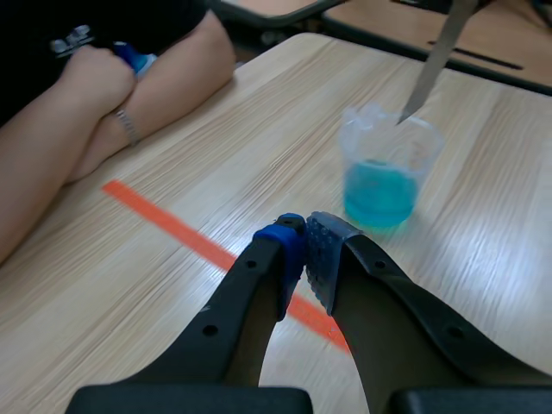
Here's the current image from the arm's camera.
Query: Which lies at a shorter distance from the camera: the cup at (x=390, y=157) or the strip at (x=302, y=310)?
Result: The nearer one is the strip.
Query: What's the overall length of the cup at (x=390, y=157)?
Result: About 11.7 cm.
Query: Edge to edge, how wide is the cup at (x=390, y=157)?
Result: Something like 8.0 cm.
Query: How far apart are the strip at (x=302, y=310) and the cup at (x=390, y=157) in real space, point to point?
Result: About 18.7 cm, straight-line.
